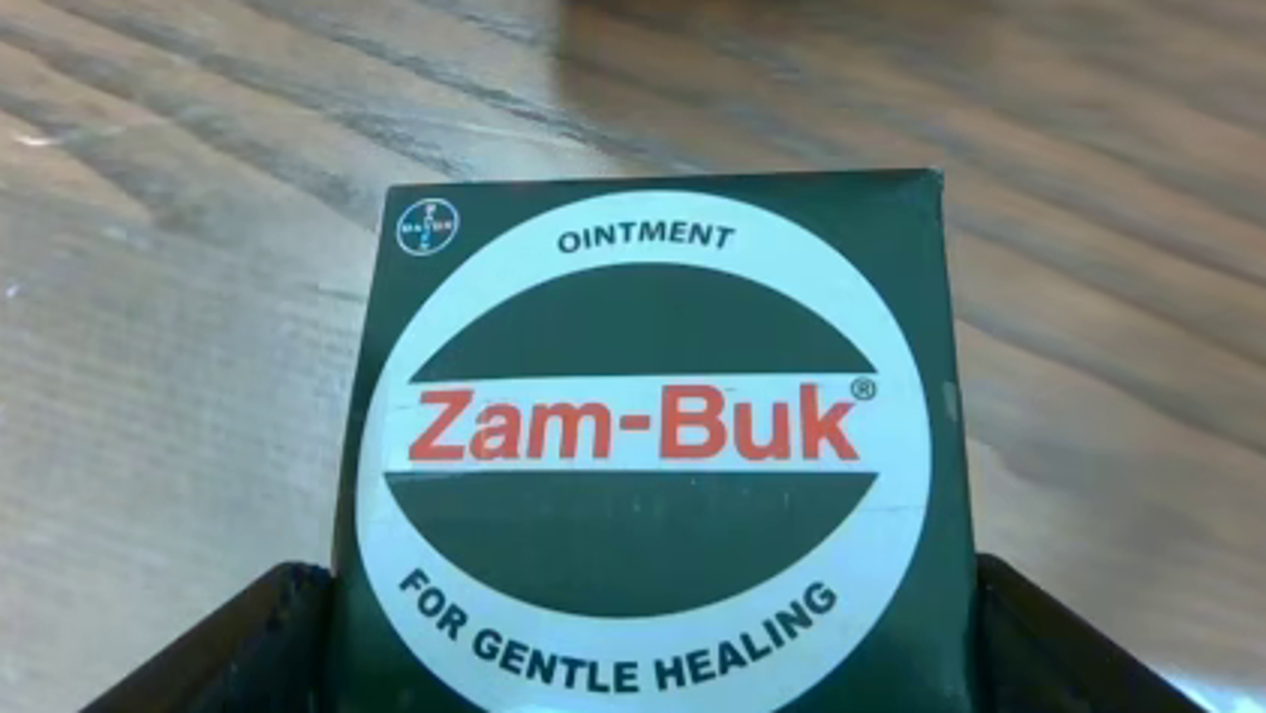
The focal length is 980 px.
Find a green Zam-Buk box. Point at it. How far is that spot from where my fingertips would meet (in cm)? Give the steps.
Where the fingertips would meet: pixel (605, 612), depth ~ 9.5 cm
Green Zam-Buk box: pixel (657, 546), depth ~ 8.4 cm
Forward = object depth - fingertip depth = 8.4 - 9.5 = -1.1 cm
Right of the fingertips ~ 0.5 cm
Down from the fingertips ~ -1.0 cm
Total distance = sqrt(forward**2 + right**2 + down**2) = sqrt((-1.1)**2 + 0.5**2 + (-1.0)**2) = 1.6 cm
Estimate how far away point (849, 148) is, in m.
0.161
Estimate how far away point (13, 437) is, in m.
0.200
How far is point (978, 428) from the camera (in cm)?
17.6
